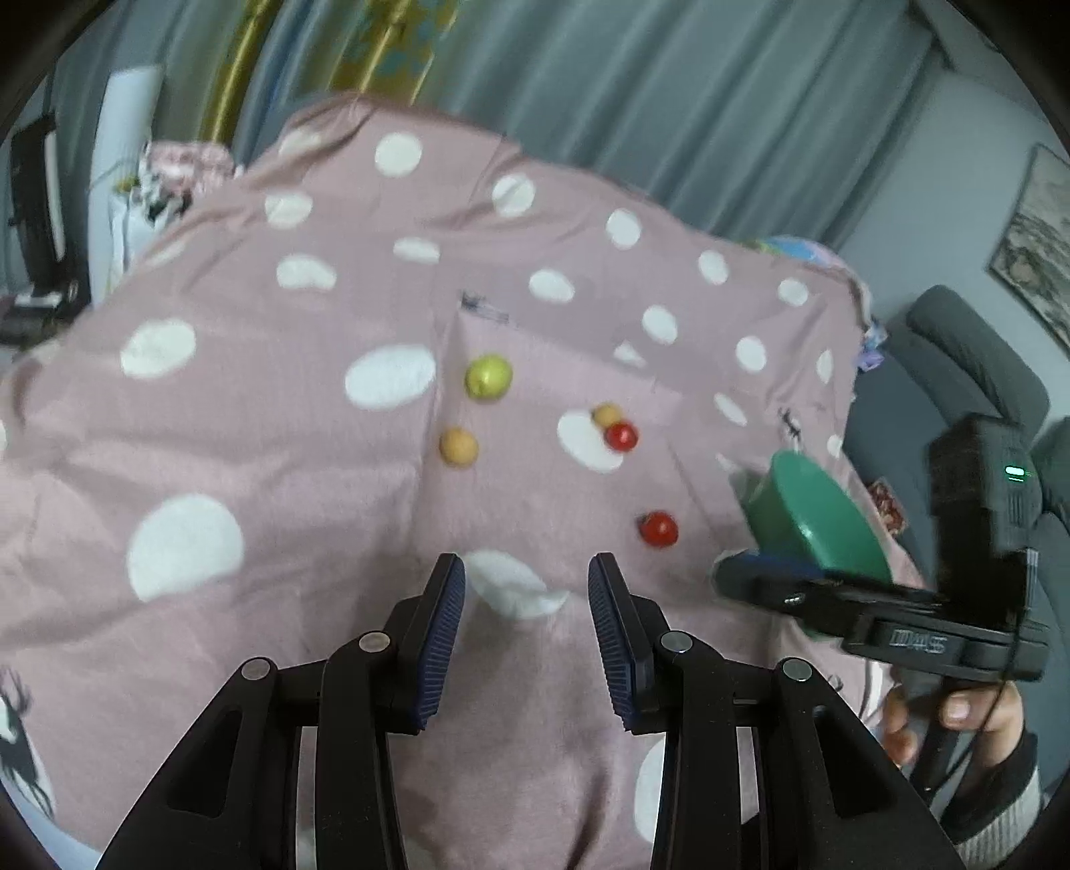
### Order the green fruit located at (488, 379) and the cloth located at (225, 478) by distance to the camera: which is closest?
The cloth.

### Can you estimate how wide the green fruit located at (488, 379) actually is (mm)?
Maybe 38 mm.

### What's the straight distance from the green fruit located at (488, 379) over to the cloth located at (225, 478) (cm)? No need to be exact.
That's roughly 21 cm.

